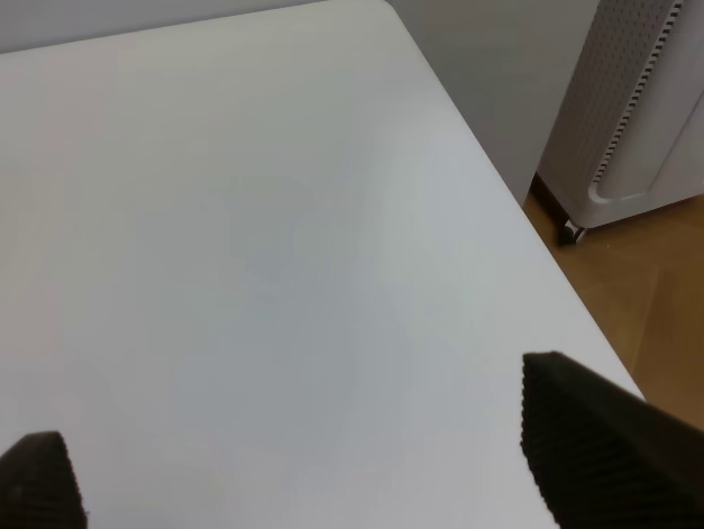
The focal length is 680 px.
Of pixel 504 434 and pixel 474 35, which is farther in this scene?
pixel 474 35

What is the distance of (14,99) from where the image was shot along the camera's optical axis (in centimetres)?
48.0

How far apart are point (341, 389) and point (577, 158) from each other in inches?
37.66

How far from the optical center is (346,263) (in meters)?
0.394

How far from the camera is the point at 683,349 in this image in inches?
47.96

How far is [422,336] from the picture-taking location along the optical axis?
36.2 centimetres

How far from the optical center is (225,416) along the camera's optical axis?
330 mm

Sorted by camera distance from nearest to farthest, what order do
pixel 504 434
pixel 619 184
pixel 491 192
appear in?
pixel 504 434 → pixel 491 192 → pixel 619 184

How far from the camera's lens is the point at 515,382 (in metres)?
0.345

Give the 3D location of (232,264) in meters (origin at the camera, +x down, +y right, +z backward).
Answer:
(0.000, -0.068, -0.391)

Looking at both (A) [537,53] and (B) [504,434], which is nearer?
(B) [504,434]

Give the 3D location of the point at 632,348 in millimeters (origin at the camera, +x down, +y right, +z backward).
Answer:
(149, 495, -1215)

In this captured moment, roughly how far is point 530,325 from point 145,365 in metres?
0.202

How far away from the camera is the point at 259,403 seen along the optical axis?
0.335 meters

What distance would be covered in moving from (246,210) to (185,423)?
14.3 centimetres

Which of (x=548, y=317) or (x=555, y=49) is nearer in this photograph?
(x=548, y=317)

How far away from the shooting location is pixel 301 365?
349 millimetres

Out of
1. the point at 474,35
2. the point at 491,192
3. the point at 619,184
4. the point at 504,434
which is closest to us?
the point at 504,434

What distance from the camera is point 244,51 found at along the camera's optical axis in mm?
526

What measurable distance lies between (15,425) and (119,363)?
5.3 centimetres

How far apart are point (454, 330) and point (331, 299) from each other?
69mm

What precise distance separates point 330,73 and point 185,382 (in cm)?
27.2

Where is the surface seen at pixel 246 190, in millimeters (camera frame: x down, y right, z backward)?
(-47, -66, -430)
